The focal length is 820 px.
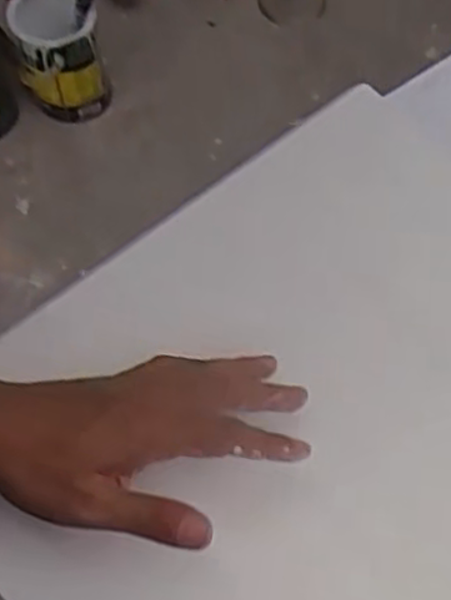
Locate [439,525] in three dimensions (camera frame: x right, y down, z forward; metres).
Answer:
(0.135, 0.142, 0.492)

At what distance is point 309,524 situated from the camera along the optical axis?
19.57 inches

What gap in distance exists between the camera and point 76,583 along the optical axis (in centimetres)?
46.4

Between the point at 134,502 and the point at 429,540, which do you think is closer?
the point at 134,502

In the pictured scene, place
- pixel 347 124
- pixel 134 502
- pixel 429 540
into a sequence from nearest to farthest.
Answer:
pixel 134 502 → pixel 429 540 → pixel 347 124

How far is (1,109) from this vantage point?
175.0 cm

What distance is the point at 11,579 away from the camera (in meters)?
0.461

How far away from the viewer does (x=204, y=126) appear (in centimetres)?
175.5

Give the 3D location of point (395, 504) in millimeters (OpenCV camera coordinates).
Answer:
(109, 131, 504)

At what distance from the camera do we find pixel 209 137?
5.699ft

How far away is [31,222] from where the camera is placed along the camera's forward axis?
1.669 metres

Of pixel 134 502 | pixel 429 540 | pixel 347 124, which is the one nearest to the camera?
pixel 134 502

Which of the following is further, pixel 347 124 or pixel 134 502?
pixel 347 124

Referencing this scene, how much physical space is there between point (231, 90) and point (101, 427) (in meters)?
1.481

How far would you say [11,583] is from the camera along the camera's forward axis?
0.460 m

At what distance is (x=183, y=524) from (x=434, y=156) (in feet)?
1.082

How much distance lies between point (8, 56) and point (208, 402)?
140.9cm

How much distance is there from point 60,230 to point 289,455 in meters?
1.291

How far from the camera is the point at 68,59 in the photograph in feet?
5.392

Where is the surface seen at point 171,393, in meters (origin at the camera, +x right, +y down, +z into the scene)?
(-0.029, 0.052, 0.447)

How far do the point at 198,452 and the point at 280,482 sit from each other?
0.336 ft
